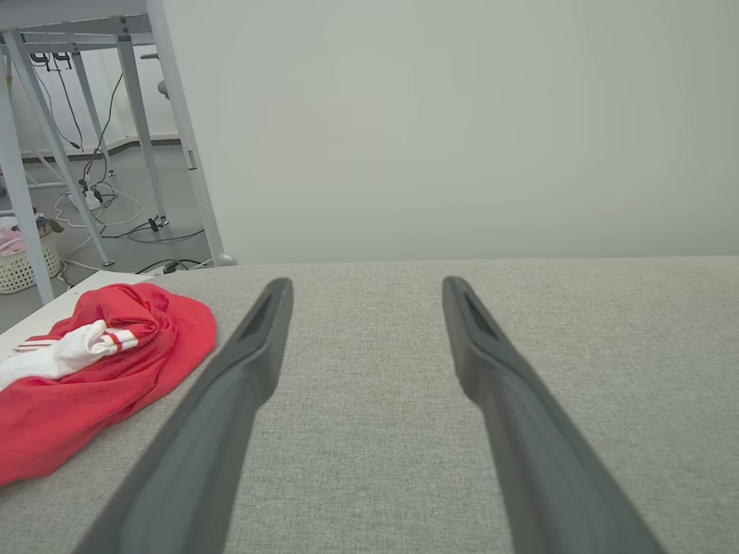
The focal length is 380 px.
[INFO] the woven basket at x=11, y=266 depth from viewpoint: 1081 mm
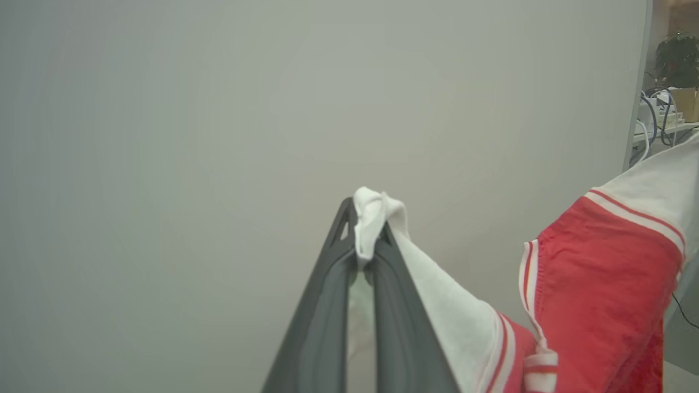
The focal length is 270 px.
[INFO] the grey cloth-covered table at x=218, y=136 depth from viewpoint: 306 mm
